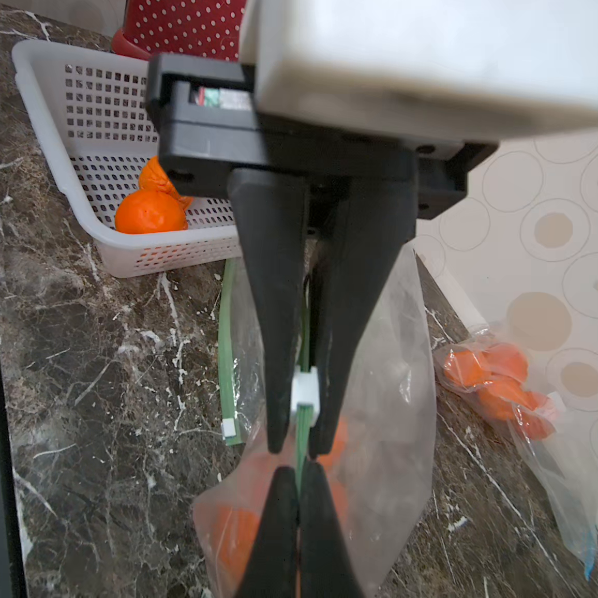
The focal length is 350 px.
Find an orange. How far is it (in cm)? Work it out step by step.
Position in the image: (149, 213)
Edge pixels: (116, 212), (184, 212)
Span in the image = 184 − 116 = 68 px
Actual span ≈ 6.8 cm
Distance = focal length × actual span ÷ span in the image = 350 × 6.8 ÷ 68 = 35.0 cm
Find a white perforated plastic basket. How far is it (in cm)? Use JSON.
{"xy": [83, 88], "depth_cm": 40.5}
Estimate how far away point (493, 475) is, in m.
0.506
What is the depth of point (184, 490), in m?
0.303
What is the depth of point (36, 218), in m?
0.370
